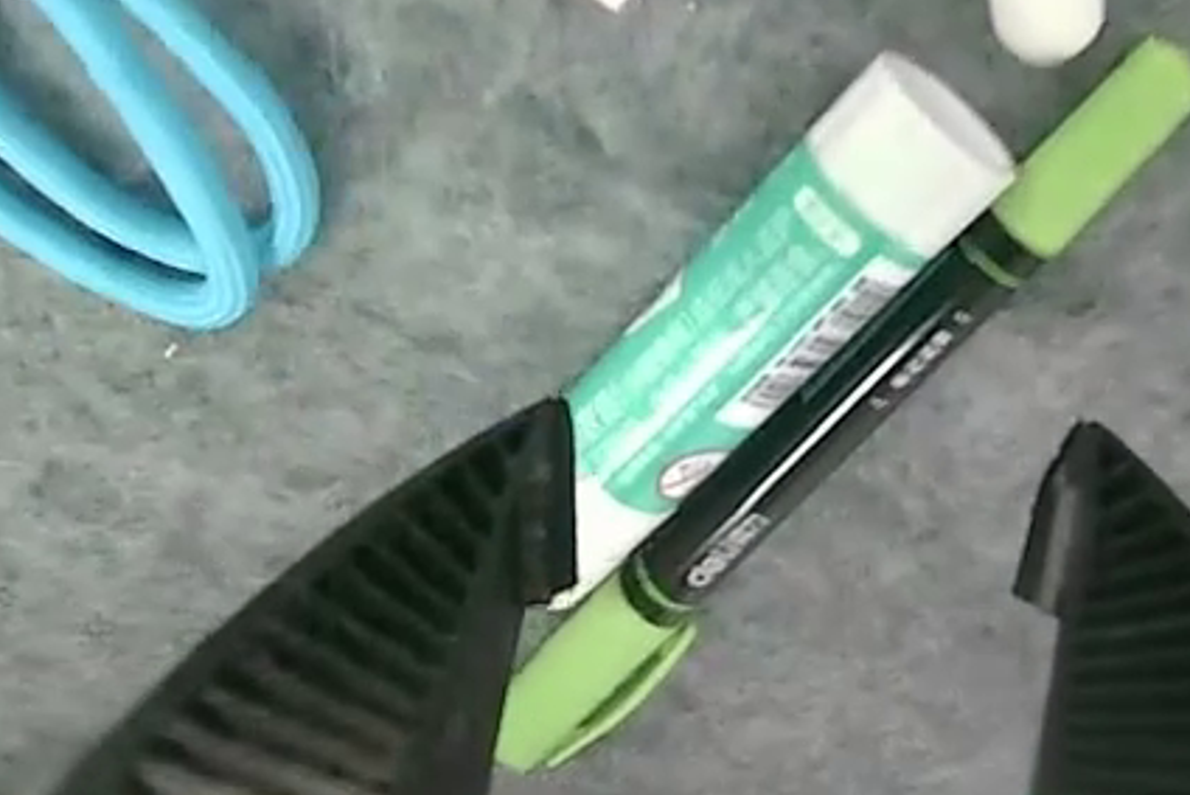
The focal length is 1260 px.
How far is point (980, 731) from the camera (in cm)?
19.8
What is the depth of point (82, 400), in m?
0.172
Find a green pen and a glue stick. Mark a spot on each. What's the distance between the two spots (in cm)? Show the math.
Green pen: at (613, 653), depth ≈ 17.8 cm
Glue stick: at (899, 164), depth ≈ 13.1 cm
Difference across the image ≈ 7.3 cm
Depth difference = 17.8 - 13.1 = 4.7 cm
Distance = sqrt(difference across the image^2 + depth difference^2) = sqrt(7.3^2 + 4.7^2) = 8.7 cm
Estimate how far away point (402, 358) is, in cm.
16.6
